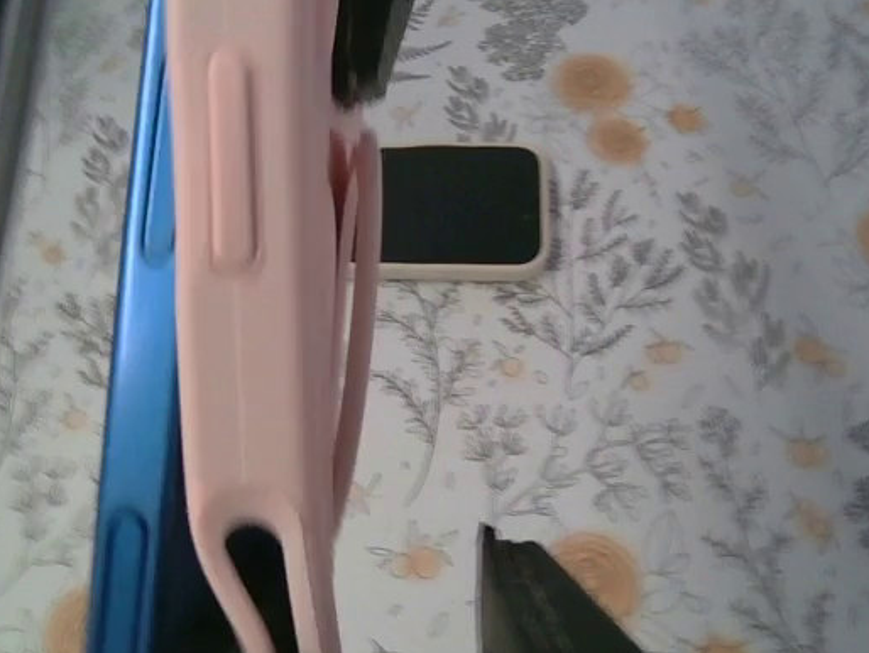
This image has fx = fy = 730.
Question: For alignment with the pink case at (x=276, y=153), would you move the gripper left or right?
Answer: left

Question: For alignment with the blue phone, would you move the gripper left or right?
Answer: left

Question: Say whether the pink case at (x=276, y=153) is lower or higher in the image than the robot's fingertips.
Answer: higher

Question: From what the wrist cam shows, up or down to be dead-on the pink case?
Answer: up

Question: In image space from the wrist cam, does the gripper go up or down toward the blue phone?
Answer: up

